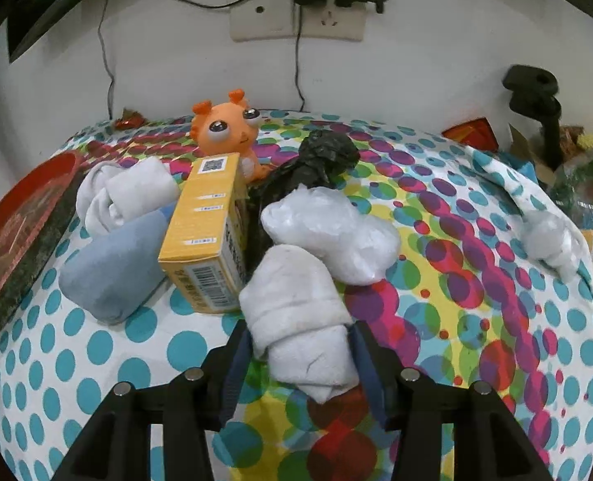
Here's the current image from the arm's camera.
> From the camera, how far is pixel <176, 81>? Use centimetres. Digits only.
31.2
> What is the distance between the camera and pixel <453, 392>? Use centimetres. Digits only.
6.1
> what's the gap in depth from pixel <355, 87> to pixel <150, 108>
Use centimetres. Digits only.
6.2
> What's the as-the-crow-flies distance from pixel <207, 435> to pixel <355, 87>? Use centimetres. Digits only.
38.1
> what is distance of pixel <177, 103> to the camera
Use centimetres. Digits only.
34.2
